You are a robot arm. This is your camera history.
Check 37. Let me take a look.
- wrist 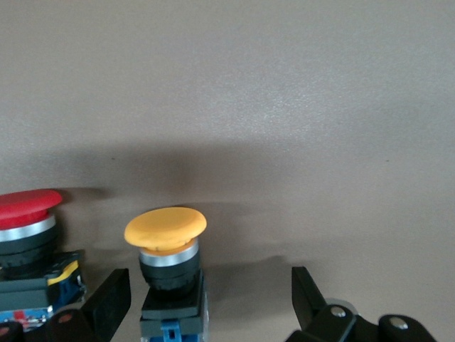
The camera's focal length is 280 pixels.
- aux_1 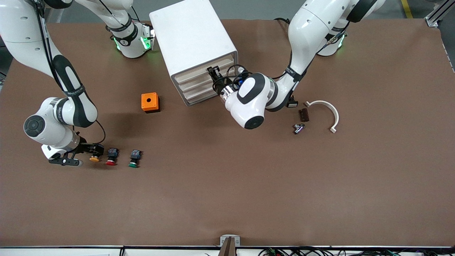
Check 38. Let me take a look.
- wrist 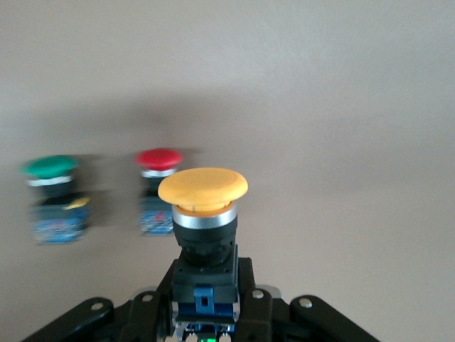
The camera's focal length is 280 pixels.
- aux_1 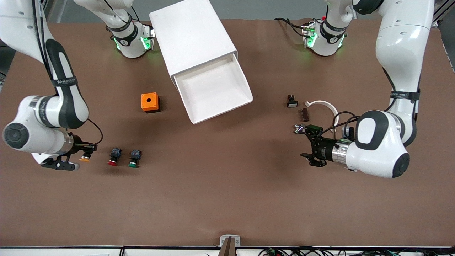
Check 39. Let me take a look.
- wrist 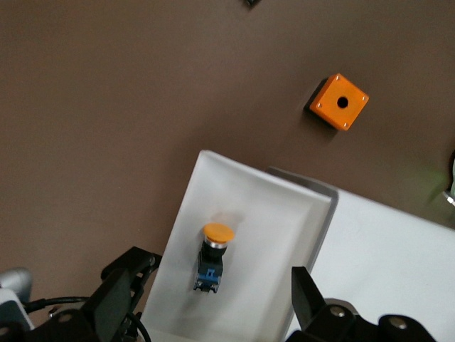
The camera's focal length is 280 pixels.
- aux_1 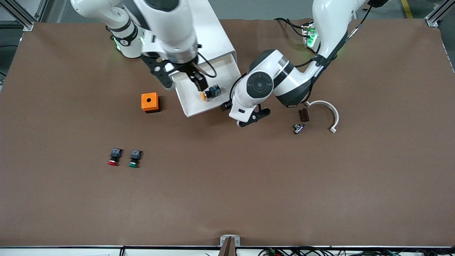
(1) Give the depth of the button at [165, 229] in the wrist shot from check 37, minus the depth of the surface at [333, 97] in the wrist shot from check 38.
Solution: -13.9 cm
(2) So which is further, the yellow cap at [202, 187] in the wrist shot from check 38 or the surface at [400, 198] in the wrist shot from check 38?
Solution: the surface at [400, 198] in the wrist shot from check 38
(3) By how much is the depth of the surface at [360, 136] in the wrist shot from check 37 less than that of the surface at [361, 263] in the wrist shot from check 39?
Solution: 18.0 cm
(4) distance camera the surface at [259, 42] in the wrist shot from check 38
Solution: 24.9 cm
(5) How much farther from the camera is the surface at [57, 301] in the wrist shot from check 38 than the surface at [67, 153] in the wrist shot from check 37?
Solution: 16.4 cm
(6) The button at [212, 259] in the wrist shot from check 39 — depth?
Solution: 35.9 cm
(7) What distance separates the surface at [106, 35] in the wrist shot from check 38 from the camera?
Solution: 23.8 cm
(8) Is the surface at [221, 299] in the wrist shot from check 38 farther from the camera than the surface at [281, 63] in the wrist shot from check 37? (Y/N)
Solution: N
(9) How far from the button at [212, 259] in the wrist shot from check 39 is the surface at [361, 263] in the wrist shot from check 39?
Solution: 18.7 cm
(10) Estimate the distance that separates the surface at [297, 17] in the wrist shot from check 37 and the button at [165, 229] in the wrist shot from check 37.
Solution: 13.1 cm
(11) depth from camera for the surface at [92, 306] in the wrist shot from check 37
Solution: 11.4 cm
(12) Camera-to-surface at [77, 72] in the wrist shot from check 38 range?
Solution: 24.6 cm
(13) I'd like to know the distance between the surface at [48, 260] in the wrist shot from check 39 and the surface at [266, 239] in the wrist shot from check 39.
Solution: 47.6 cm
